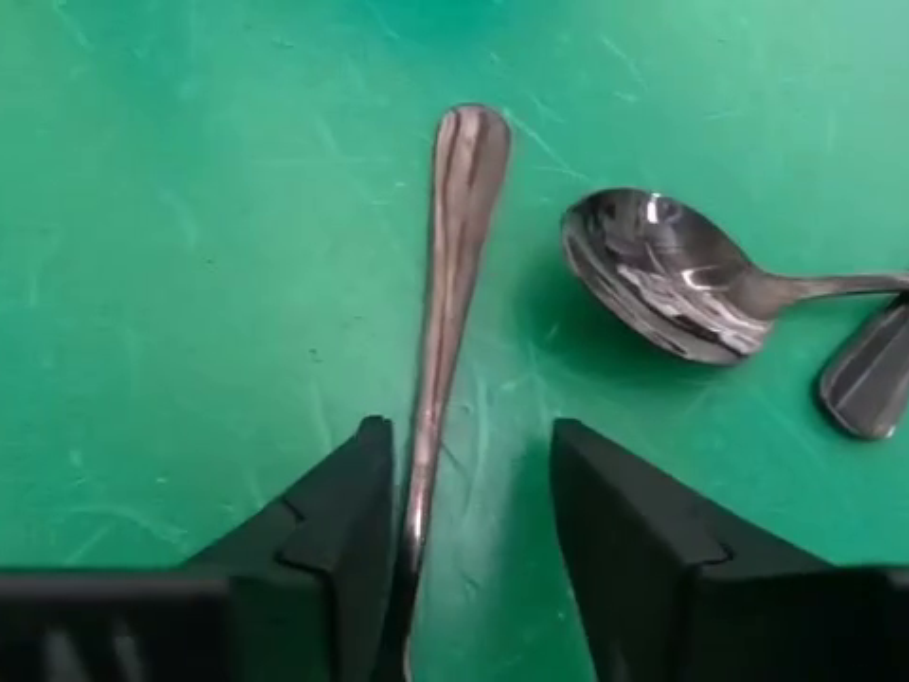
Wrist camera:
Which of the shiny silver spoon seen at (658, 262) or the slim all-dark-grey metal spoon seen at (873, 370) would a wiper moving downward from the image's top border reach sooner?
the shiny silver spoon

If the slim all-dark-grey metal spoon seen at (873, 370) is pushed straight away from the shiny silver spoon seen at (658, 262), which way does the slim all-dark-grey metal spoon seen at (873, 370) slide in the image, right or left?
right

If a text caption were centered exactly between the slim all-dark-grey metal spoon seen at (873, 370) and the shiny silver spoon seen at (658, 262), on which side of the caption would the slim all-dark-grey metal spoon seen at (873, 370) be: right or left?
right

